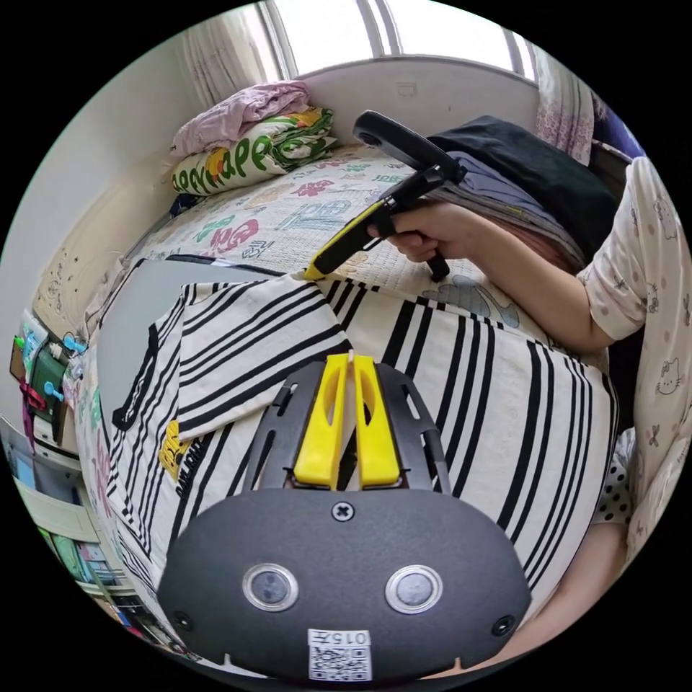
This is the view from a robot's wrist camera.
nearest pick (the spot at (239, 329), the spot at (481, 445)): The spot at (481, 445)
point-to-point distance the spot at (231, 293)–the spot at (517, 414): 18.7 in
the spot at (517, 414) depth: 7.1 in
the spot at (427, 528) distance from viewpoint: 1.6 in
farthest of the spot at (231, 293) and the spot at (194, 249): The spot at (194, 249)
measured distance the spot at (316, 216) to the spot at (427, 528): 23.7 in
estimated depth of the spot at (316, 216): 18.4 in
the spot at (481, 445) to the spot at (239, 329) dist: 14.3 in
